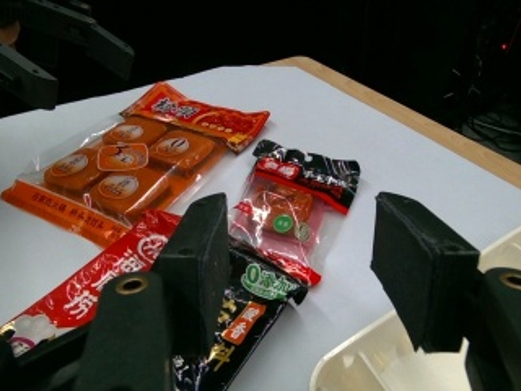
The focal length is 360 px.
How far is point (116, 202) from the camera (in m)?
0.32
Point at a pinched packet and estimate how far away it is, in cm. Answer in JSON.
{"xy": [134, 165], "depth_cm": 36.4}
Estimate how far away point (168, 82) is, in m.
0.56
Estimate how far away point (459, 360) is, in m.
0.23
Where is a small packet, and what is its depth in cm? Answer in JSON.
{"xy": [290, 210], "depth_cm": 31.3}
